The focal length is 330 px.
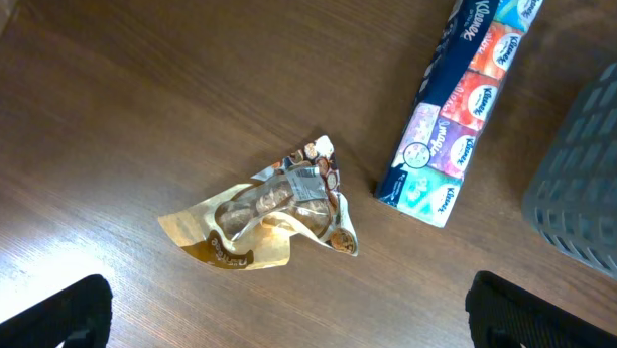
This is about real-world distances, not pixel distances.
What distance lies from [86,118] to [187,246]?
0.220 metres

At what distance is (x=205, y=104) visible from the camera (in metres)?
0.403

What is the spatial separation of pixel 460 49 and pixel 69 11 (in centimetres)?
47.3

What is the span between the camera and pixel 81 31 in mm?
410

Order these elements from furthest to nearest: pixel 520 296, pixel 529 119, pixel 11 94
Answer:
1. pixel 11 94
2. pixel 529 119
3. pixel 520 296

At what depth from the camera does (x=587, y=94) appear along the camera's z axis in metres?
0.363

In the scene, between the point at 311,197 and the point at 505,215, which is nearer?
the point at 311,197

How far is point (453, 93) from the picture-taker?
335mm

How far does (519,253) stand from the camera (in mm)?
387

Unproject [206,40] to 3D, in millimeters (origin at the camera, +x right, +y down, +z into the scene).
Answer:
(-127, -165, 403)

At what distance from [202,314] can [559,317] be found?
0.412m

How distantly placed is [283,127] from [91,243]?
286 mm

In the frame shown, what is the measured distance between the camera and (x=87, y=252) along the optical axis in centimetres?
40.9

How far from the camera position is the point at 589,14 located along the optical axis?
0.386m

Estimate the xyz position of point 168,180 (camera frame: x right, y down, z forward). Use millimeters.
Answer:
(-174, 8, 404)

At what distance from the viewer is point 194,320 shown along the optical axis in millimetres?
403

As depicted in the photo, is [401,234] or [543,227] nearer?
[543,227]

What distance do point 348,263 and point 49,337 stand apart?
1.158ft

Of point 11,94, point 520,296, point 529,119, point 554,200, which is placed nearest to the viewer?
point 520,296

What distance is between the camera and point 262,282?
400 mm

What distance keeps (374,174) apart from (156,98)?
28.5cm

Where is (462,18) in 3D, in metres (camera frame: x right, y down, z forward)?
(0.159, -0.161, 0.340)

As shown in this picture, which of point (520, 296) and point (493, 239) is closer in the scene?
point (520, 296)
